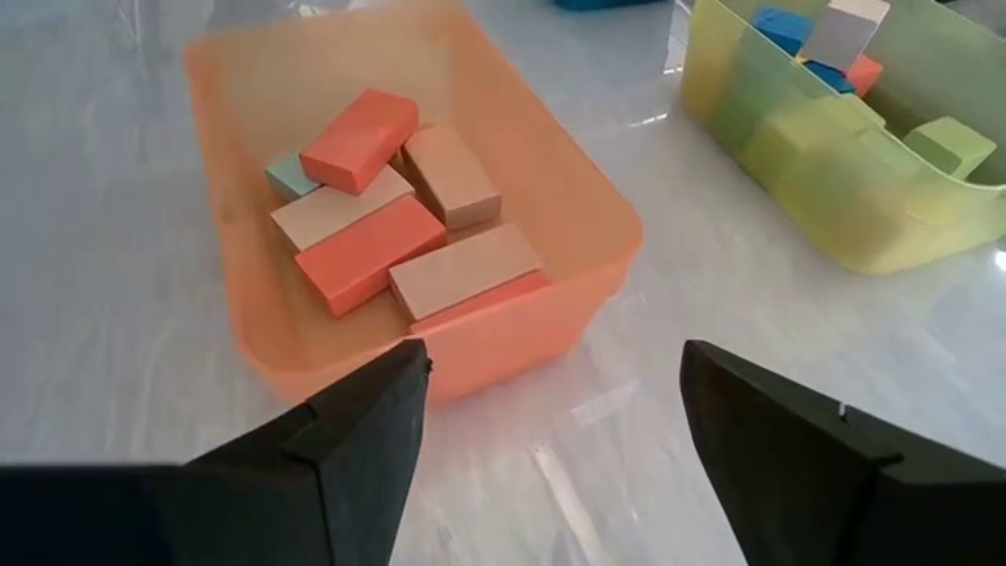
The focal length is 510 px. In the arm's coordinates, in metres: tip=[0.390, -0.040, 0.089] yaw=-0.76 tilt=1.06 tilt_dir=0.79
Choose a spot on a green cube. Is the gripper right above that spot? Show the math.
Green cube: pixel (951, 147)
Going straight down, the gripper lands at: (524, 502)
Gap right in the picture ≈ 0.225 m
Gap up in the picture ≈ 0.170 m
Picture right, in the arm's axes = (cos(yaw), sin(yaw)) = (cos(-0.76), sin(-0.76)) = (0.725, -0.689)
Picture up, in the arm's axes = (-sin(yaw), cos(yaw)) = (0.689, 0.725)
Move = gap right * picture right + gap up * picture up = 0.225 * (0.725, -0.689) + 0.170 * (0.689, 0.725) = (0.280, -0.032) m
New position = tip + move = (0.390, -0.040) + (0.280, -0.032) = (0.670, -0.072) m
Distance to move = sqrt(0.280^2 + (-0.032)^2) = 0.282 m
Lined up (within 0.02 m)? 0.282 >= 0.02, so no
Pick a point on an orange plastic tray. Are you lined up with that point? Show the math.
Orange plastic tray: pixel (277, 76)
Going straight down, the gripper lands at: (524, 502)
Gap right in the picture ≈ -0.117 m
Gap up in the picture ≈ 0.173 m
Picture right, in the arm's axes = (cos(yaw), sin(yaw)) = (cos(-0.76), sin(-0.76)) = (0.725, -0.689)
Picture up, in the arm's axes = (-sin(yaw), cos(yaw)) = (0.689, 0.725)
Move = gap right * picture right + gap up * picture up = -0.117 * (0.725, -0.689) + 0.173 * (0.689, 0.725) = (0.034, 0.206) m
New position = tip + move = (0.390, -0.040) + (0.034, 0.206) = (0.424, 0.166) m
Distance to move = sqrt(0.034^2 + 0.206^2) = 0.209 m
Lined up (within 0.02 m)? 0.209 >= 0.02, so no
